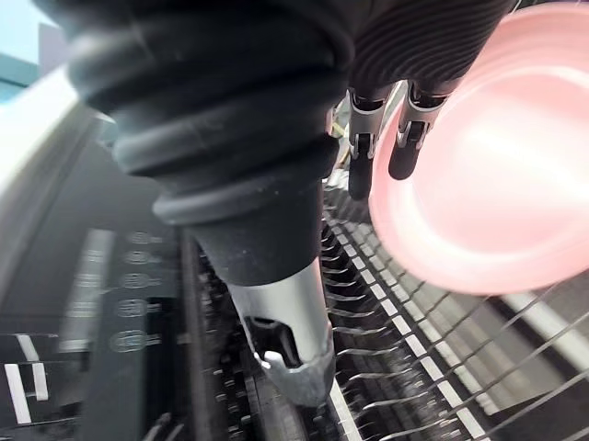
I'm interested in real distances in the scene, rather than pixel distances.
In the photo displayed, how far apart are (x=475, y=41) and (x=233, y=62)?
69 mm

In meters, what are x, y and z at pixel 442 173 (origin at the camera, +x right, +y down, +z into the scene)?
(0.135, -0.052, 0.243)

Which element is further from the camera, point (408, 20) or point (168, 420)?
point (168, 420)

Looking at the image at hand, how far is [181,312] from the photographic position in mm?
192

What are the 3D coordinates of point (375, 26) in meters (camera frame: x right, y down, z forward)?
(0.021, -0.049, 0.065)

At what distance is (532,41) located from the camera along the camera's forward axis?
187mm

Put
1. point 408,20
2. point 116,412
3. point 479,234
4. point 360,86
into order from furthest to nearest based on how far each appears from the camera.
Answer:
point 479,234
point 116,412
point 360,86
point 408,20

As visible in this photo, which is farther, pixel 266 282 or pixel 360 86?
pixel 360 86

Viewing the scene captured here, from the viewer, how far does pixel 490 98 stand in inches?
8.58

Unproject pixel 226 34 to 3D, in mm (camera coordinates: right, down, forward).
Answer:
(-9, -30, 41)

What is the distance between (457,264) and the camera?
0.735 ft

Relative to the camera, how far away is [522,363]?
0.714ft

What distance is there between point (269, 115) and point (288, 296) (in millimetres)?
44

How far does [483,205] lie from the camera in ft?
0.726

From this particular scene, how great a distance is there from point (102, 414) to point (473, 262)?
0.254 meters

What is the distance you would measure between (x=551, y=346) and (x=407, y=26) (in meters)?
0.259

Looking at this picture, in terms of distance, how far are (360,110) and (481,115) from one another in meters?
0.153

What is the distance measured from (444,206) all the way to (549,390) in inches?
6.06

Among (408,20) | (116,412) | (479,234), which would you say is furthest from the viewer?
(479,234)

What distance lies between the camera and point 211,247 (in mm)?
64

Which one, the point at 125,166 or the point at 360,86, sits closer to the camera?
the point at 125,166

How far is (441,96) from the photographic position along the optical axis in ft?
0.378

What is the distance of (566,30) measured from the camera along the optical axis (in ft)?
0.569
